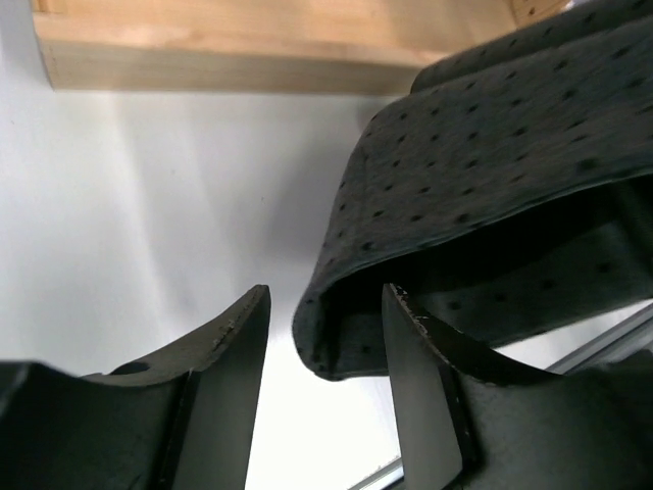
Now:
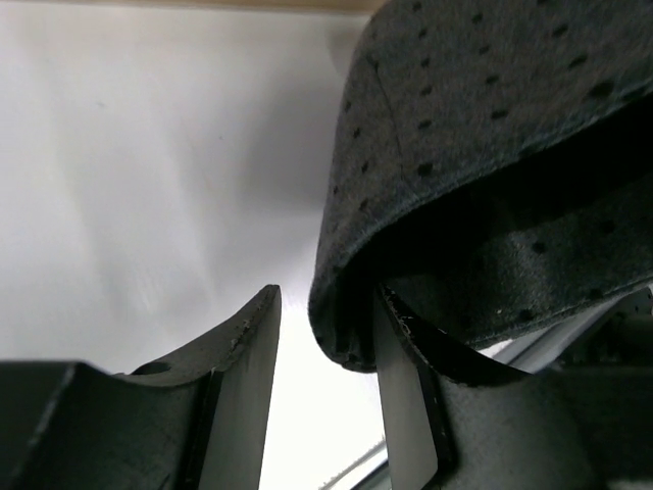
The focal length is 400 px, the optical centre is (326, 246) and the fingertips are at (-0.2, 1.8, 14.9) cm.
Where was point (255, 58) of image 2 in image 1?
[296, 133]
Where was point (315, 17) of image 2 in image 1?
[350, 99]
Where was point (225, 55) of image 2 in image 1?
[273, 131]
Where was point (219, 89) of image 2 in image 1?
[264, 158]
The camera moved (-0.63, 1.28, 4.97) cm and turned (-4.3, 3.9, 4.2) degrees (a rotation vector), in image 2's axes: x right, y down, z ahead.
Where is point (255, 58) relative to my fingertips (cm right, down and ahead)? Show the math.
In image 1: (296, 133)
Lens distortion: small
With the camera's turn undone = (296, 133) rotated by (4.3, -3.9, -4.2) degrees = (258, 102)
Disparity in y = 102 - 58 = 44 px
Pixels from centre = 102 - 246 = -144 px
Depth = (focal length * move down - pixels from centre * move ahead) / disparity = (400 * 1.28 - (-144) * 4.97) / 44 = (512 - (-715.68)) / 44 = 1227.68 / 44 = 27.9 cm
Right of the camera = (x - centre x) * depth / focal length = (255 - 326) * 27.9 / 400 = -5.0 cm
Down from the camera = (y - centre y) * depth / focal length = (58 - 246) * 27.9 / 400 = -13.1 cm
Offset = (right, down, depth) - fingertips = (-5.0, -13.1, 27.9) - (-0.2, 1.8, 14.9) = (-4.8, -14.9, 13.0) cm
Is that point where the fingertips would close? no
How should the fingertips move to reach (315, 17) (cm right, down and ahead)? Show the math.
In image 1: (350, 99)
Lens distortion: small
With the camera's turn undone = (350, 99) rotated by (4.3, -3.9, -4.2) degrees = (311, 64)
Disparity in y = 64 - 17 = 47 px
Pixels from centre = 64 - 246 = -182 px
Depth = (focal length * move down - pixels from centre * move ahead) / disparity = (400 * 1.28 - (-182) * 4.97) / 47 = (512 - (-904.54)) / 47 = 1416.54 / 47 = 30.1 cm
Right of the camera = (x - centre x) * depth / focal length = (315 - 326) * 30.1 / 400 = -0.8 cm
Down from the camera = (y - centre y) * depth / focal length = (17 - 246) * 30.1 / 400 = -17.2 cm
Offset = (right, down, depth) - fingertips = (-0.8, -17.2, 30.1) - (-0.2, 1.8, 14.9) = (-0.6, -19.0, 15.2) cm
Is that point where the fingertips would close? no
